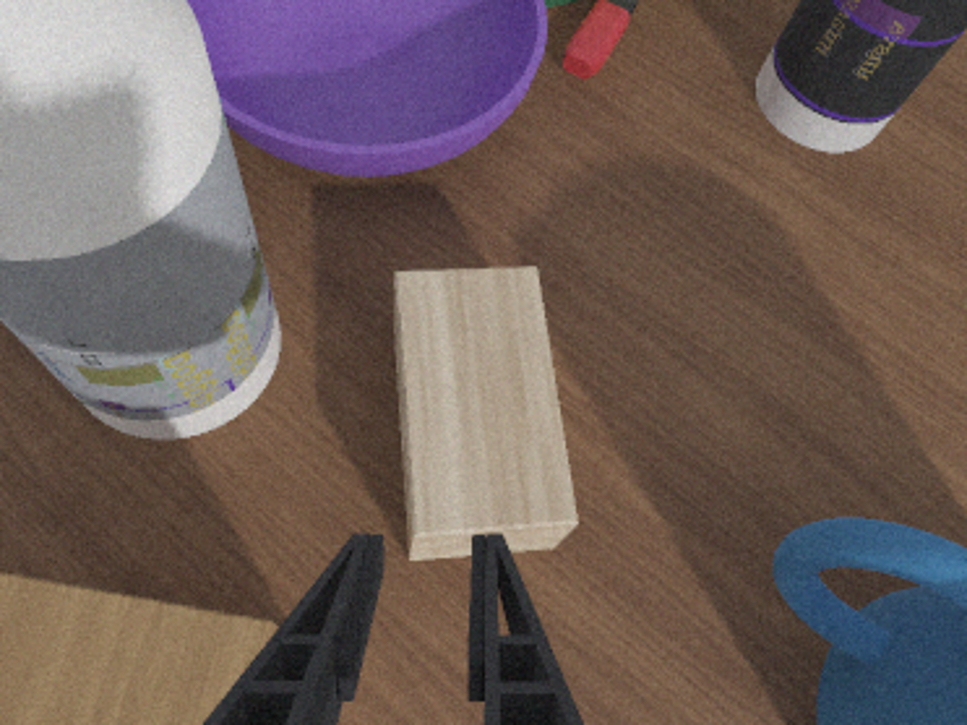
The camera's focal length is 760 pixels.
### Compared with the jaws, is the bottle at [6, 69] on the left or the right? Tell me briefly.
Left, no doubt.

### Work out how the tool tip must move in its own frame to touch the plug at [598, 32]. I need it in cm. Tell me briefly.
5.0 centimeters right, 9.9 centimeters up and 19.5 centimeters forward to get there.

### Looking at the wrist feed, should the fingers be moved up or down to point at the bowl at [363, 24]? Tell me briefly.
Up.

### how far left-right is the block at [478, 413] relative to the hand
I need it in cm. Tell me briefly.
Roughly 0.7 centimeters right.

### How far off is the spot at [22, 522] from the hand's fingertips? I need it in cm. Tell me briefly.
approx 13.2 centimeters

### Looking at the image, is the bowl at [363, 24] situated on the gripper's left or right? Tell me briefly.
Left for the bowl at [363, 24].

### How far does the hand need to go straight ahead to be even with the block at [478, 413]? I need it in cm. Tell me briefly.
Roughly 6.8 centimeters.

